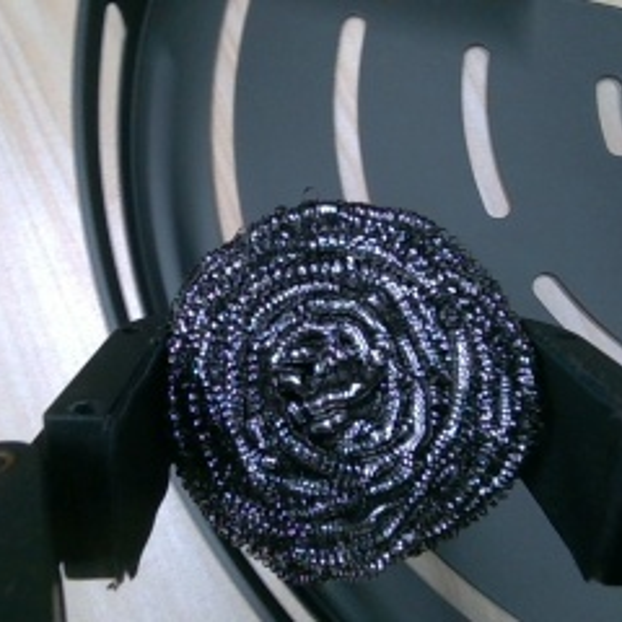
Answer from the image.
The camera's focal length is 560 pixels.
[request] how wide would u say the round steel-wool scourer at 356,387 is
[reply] roughly 4.9 cm
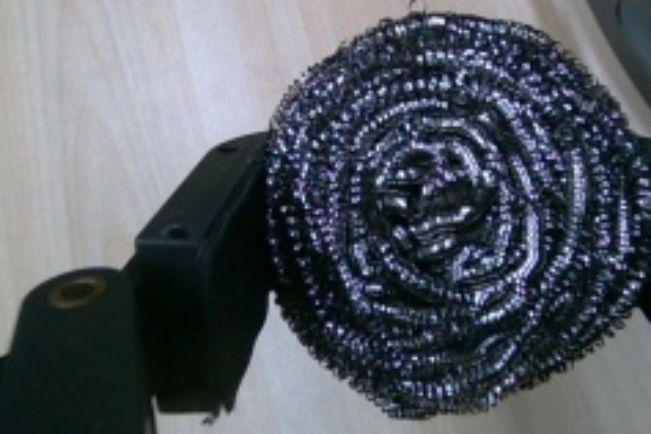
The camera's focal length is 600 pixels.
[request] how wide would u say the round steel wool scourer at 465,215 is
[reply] roughly 4.9 cm
